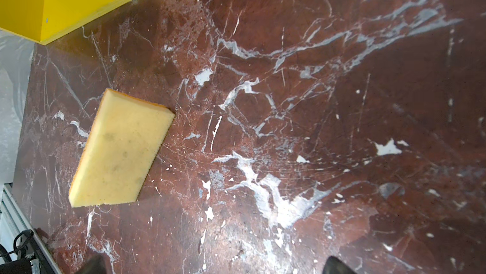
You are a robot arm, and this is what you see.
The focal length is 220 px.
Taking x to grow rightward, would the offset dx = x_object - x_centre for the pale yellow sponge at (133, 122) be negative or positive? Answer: negative
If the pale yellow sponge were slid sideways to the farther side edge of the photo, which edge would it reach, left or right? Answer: right
